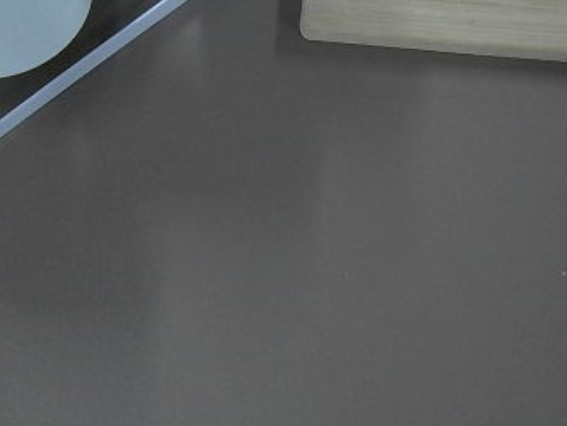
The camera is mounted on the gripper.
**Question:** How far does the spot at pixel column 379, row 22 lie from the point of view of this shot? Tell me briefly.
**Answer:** Approximately 365mm.

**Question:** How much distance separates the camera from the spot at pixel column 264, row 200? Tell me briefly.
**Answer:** About 382mm.

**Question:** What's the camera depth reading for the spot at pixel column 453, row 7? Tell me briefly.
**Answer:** Roughly 361mm from the viewpoint.

